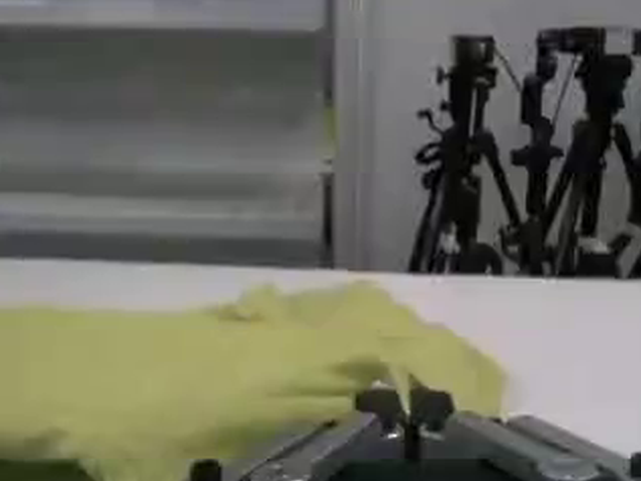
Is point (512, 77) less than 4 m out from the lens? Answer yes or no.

Yes.

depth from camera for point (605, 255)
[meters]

1.321

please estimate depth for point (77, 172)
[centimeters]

157.6

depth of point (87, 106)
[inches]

63.1

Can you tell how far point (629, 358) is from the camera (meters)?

0.528

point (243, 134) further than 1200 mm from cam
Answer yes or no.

Yes.

